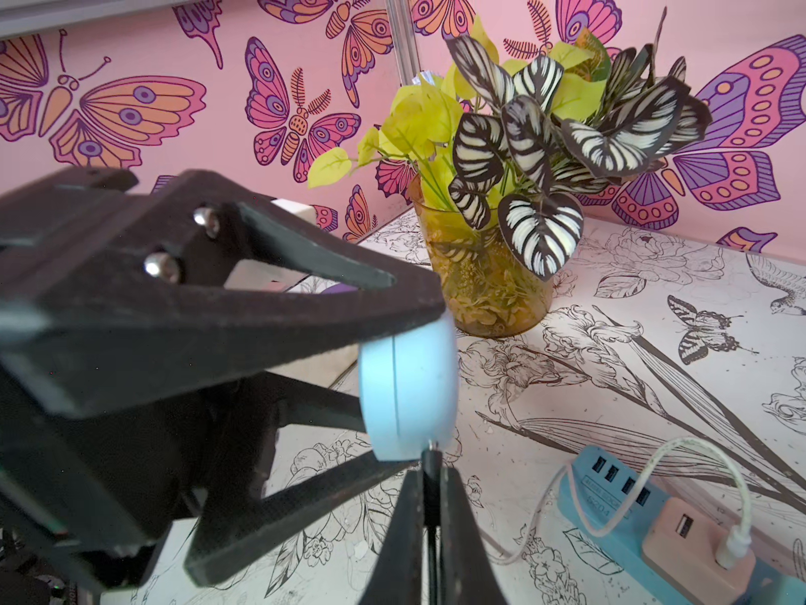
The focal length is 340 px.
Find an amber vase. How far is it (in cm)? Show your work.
Location: (497, 299)
Edge pixels: (410, 186), (525, 330)
Apparent size = sqrt((525 - 410)^2 + (330 - 186)^2) = 184 px
Physical size ≈ 20.3 cm
Distance from the camera = focal length * physical size / apparent size = 340 * 20.3 / 184 = 37.5 cm
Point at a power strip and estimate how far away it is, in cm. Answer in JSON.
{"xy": [605, 477], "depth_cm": 25.2}
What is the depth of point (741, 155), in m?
0.415
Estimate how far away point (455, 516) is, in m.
0.075
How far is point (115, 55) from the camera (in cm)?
42.4
